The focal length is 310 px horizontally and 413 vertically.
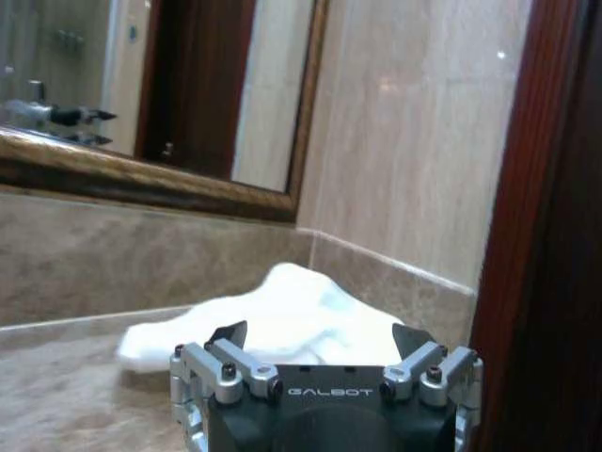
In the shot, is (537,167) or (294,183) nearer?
(537,167)

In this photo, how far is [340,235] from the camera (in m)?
0.668

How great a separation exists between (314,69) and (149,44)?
3.368ft

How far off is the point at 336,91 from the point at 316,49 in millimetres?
117

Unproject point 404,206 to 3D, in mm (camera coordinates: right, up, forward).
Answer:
(190, 32, 590)

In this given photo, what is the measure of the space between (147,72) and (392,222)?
3.964 feet

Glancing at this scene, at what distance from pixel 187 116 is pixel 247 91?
0.494 metres

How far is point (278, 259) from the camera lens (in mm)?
610

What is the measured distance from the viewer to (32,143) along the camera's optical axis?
314mm

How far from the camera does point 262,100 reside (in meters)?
0.803

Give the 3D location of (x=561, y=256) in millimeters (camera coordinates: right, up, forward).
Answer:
(398, -33, 476)

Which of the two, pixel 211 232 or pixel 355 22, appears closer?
pixel 211 232

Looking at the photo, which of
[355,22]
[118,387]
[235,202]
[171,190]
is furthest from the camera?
[355,22]

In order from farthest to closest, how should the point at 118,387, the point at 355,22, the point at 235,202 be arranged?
the point at 355,22
the point at 235,202
the point at 118,387

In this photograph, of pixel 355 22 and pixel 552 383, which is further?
pixel 355 22

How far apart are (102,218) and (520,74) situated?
617mm

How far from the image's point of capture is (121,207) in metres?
0.375

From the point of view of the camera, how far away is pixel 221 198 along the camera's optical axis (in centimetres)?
49.3

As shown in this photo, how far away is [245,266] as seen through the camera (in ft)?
1.786

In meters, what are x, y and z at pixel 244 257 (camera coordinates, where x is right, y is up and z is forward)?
(-0.109, -0.038, 0.538)

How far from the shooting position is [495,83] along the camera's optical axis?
1.687 feet

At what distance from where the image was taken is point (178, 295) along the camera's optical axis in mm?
446

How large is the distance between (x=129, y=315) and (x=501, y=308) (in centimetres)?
54.4
